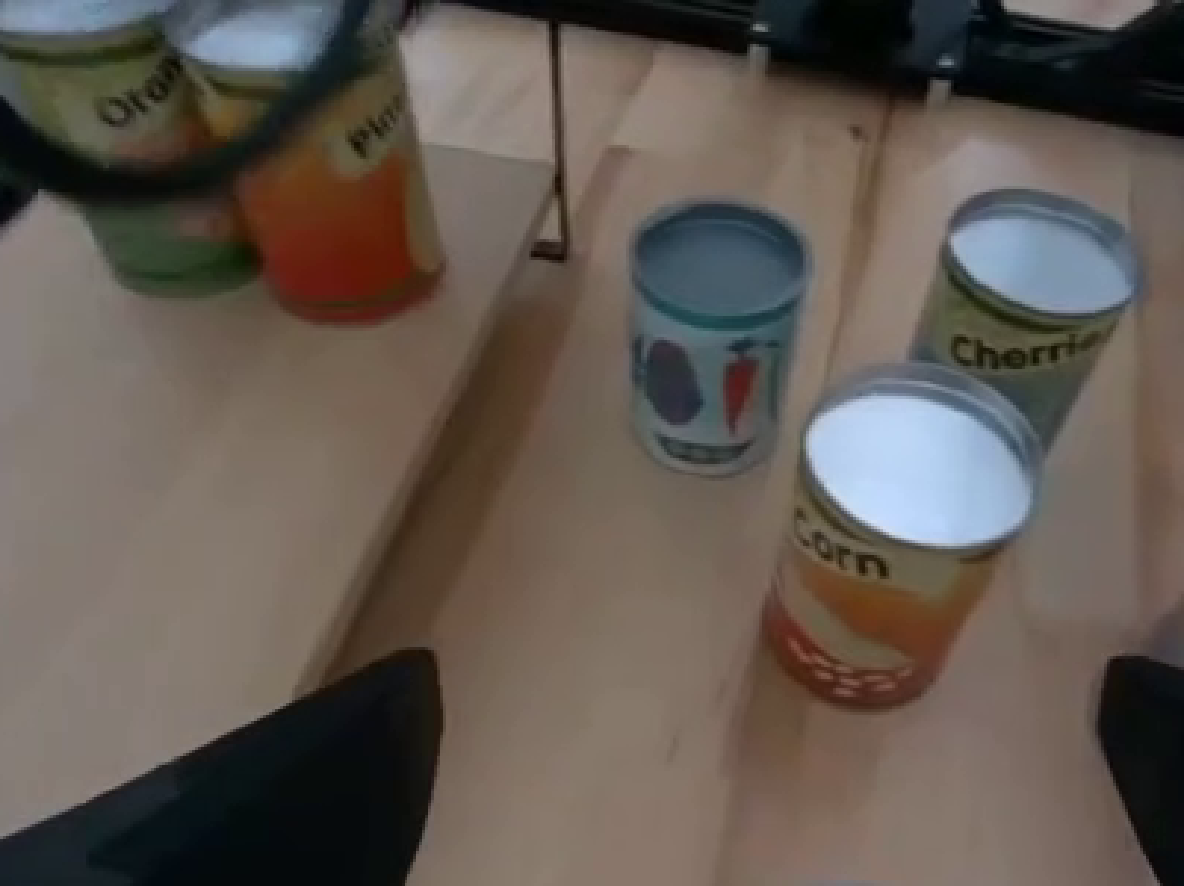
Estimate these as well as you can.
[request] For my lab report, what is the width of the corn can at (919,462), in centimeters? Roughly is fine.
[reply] 6
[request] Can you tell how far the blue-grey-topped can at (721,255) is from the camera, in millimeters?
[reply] 340
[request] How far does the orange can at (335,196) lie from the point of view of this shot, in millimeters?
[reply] 314
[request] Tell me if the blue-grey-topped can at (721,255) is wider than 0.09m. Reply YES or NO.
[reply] NO
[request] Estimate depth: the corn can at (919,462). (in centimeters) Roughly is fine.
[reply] 27
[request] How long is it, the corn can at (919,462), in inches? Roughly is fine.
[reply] 5
